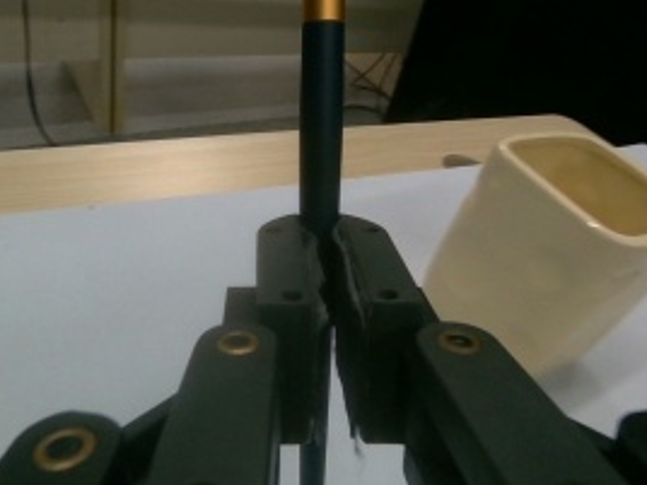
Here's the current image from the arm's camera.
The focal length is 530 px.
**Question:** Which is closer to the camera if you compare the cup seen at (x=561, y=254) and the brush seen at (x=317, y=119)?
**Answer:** Going with the brush.

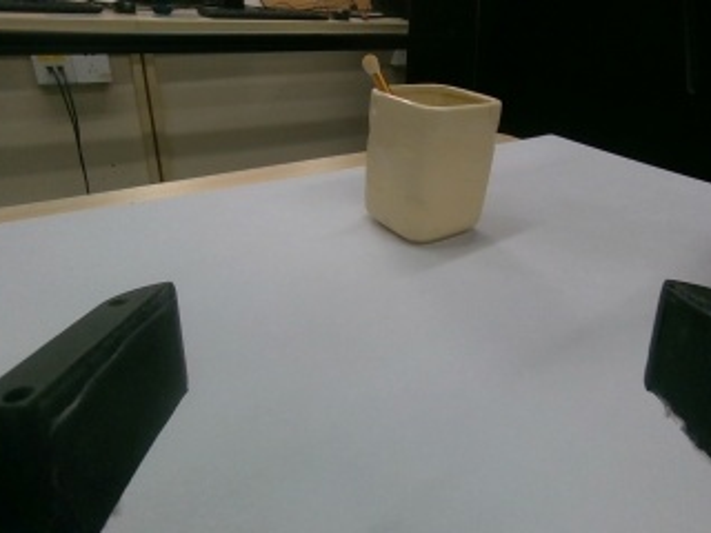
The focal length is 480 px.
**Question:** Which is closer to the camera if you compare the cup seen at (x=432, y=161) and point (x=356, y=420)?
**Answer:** Going with point (x=356, y=420).

